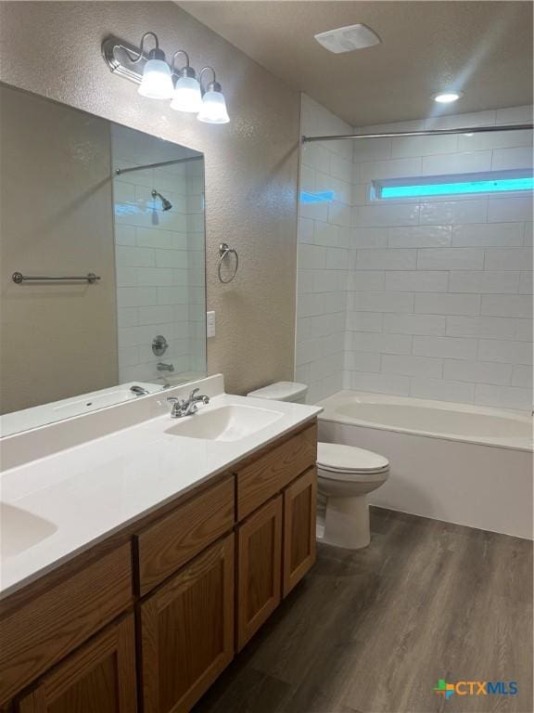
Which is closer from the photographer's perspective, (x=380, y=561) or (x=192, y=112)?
(x=192, y=112)

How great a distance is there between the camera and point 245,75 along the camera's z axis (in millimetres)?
2516

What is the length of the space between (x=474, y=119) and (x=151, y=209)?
2.45 meters

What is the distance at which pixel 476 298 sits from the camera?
360 centimetres

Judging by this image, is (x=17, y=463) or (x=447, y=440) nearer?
(x=17, y=463)

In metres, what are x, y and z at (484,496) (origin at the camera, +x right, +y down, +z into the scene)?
(1.22, 0.78, 2.95)

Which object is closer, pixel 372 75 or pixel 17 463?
pixel 17 463

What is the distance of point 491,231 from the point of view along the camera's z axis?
11.5 feet

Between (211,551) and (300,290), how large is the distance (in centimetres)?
202

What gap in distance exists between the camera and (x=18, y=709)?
1012 millimetres

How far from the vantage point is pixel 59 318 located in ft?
5.53

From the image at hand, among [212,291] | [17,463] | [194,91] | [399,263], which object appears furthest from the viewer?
[399,263]

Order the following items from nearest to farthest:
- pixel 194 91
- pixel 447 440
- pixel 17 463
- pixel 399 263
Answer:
1. pixel 17 463
2. pixel 194 91
3. pixel 447 440
4. pixel 399 263

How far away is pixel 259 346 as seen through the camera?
2.88 m

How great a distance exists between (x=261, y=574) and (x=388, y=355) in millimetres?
2379

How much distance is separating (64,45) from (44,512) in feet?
4.55

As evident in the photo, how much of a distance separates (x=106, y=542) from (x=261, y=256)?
1.91 metres

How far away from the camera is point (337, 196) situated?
12.1ft

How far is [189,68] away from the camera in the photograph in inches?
78.2

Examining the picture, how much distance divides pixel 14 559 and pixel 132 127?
153cm

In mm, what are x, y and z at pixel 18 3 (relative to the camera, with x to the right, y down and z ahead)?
(-701, -993, 1475)

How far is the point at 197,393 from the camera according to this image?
238 cm

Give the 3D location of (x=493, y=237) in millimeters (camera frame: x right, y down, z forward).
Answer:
(1512, -795, 3496)
